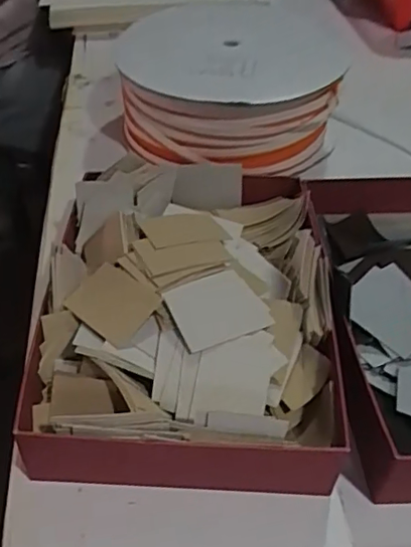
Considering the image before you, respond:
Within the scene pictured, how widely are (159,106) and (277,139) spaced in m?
0.126

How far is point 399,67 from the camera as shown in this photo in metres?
0.849

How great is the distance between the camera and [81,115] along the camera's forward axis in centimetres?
76.3

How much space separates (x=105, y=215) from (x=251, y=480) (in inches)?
10.10

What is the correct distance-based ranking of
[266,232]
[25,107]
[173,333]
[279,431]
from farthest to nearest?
[25,107]
[266,232]
[173,333]
[279,431]

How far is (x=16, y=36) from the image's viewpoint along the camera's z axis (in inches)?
38.70

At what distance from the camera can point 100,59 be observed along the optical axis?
832 mm

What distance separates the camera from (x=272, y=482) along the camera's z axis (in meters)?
0.388

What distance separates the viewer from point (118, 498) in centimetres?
38.4

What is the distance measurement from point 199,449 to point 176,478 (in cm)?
4.3

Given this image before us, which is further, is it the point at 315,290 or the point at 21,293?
the point at 21,293

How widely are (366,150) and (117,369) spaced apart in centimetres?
45.0

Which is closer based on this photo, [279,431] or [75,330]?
[279,431]

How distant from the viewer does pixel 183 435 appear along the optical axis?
0.360 m

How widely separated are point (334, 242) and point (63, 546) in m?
0.389

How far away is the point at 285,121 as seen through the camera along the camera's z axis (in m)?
0.614

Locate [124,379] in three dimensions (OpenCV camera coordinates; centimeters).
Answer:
(-5.4, 7.1, 38.9)

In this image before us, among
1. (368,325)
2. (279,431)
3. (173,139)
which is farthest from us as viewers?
(173,139)

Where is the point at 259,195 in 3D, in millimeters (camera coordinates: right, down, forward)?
(50, -73, 569)

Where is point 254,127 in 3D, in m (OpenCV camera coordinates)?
(0.048, -0.147, 0.609)

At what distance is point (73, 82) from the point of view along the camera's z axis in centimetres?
81.3

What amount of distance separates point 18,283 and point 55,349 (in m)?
1.210

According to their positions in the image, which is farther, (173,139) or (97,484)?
(173,139)
